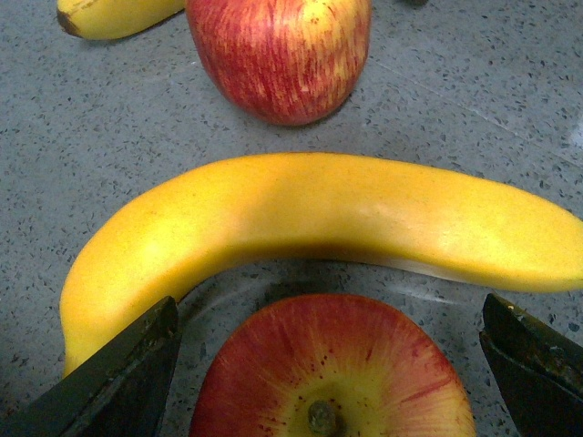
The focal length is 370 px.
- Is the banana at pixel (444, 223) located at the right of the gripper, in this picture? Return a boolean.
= true
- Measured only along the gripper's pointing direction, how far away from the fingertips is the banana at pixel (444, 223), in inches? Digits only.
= 0.8
